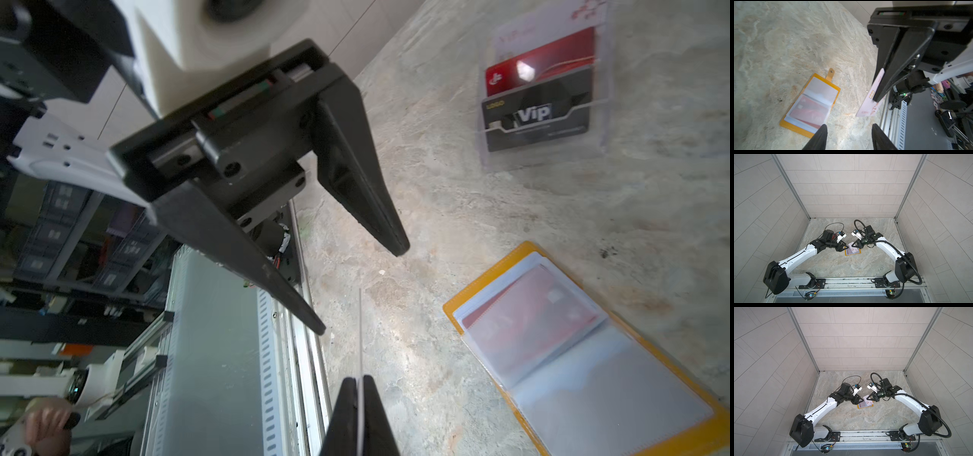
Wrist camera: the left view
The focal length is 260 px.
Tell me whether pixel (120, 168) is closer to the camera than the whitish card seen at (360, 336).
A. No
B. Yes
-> B. Yes
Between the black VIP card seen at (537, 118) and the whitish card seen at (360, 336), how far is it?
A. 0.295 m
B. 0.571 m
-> A. 0.295 m
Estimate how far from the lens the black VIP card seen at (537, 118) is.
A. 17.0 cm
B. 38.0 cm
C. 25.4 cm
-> C. 25.4 cm
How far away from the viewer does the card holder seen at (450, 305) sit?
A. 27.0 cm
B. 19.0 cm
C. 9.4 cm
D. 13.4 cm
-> A. 27.0 cm
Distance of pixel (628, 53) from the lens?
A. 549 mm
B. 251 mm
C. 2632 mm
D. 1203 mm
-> B. 251 mm
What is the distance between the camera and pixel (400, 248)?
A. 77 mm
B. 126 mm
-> B. 126 mm
